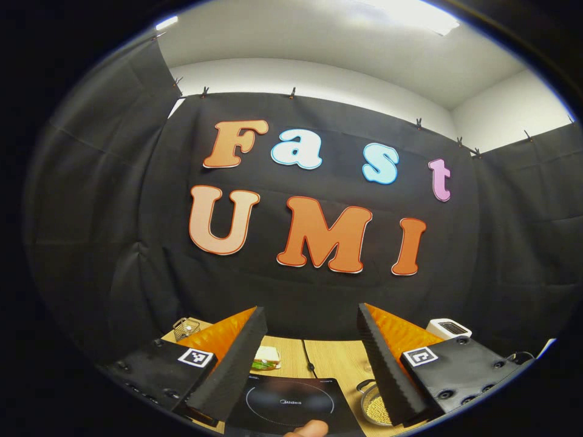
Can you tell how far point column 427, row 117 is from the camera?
That's 171.5 centimetres.
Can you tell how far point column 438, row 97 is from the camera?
That's 168.1 centimetres.
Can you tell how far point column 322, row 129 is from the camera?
That's 89.9 centimetres.
